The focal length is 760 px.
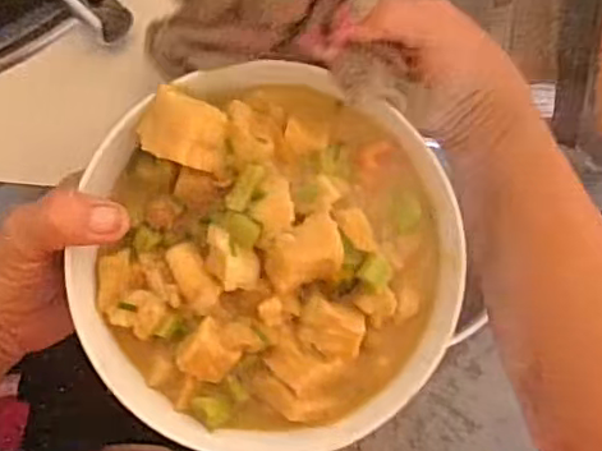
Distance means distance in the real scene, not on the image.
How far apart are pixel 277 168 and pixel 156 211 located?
5.8cm

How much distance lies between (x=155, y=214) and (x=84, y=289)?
4.6 centimetres

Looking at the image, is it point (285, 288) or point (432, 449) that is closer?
point (285, 288)

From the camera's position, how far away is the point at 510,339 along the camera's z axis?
39.7 cm

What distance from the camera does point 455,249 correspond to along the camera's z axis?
0.35 meters

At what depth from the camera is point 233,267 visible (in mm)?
330

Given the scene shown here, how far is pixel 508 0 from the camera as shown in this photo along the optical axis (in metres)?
0.77

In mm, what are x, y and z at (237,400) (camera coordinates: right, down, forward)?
(-30, 78, 350)

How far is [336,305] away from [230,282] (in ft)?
0.16

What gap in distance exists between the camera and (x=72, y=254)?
1.073 feet

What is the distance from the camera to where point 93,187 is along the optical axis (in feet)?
1.08

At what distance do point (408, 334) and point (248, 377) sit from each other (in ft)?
0.24

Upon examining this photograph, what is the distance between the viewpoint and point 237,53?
32.3 cm

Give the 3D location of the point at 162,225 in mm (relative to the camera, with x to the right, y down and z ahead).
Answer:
(-63, 0, 341)

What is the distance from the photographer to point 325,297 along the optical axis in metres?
0.35

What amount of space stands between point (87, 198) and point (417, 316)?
0.514 feet

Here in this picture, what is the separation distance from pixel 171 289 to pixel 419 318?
4.43 inches

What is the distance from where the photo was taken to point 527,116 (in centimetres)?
38.0

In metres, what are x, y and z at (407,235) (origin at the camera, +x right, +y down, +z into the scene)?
(0.046, 0.004, 0.355)

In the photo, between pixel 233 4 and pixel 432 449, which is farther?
pixel 432 449
